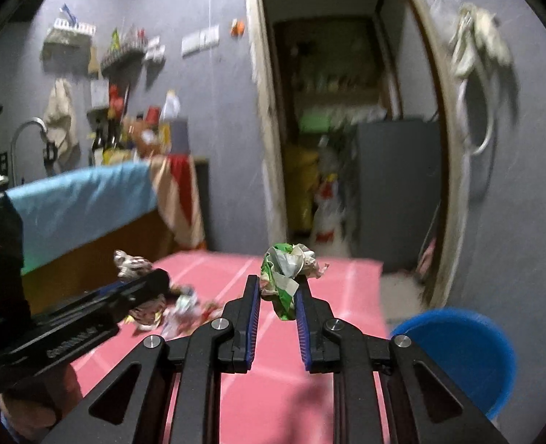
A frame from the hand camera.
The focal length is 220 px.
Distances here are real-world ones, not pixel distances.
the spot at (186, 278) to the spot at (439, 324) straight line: 51.7 cm
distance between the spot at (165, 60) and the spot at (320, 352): 108.2 cm
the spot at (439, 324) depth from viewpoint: 31.2 cm
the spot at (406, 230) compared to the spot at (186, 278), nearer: the spot at (186, 278)
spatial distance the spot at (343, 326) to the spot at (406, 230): 119.0 cm
